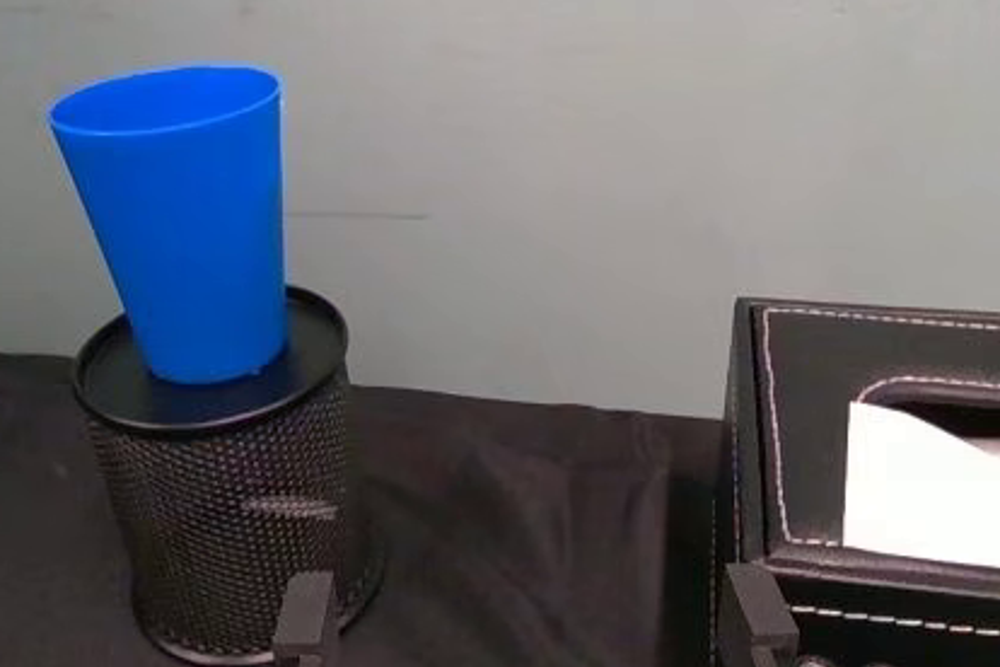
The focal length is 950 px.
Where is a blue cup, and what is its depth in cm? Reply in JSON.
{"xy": [167, 148], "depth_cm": 23.6}
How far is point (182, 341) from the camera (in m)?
0.270
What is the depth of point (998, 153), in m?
0.609
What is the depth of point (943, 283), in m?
0.659
